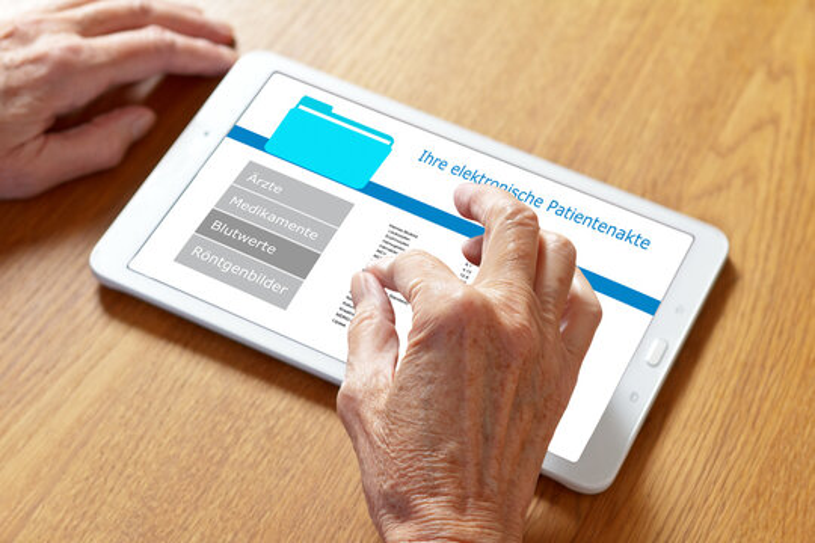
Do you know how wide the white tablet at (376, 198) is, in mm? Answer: 123 mm
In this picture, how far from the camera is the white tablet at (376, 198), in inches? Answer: 24.9 in
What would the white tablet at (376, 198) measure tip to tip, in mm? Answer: 250 mm
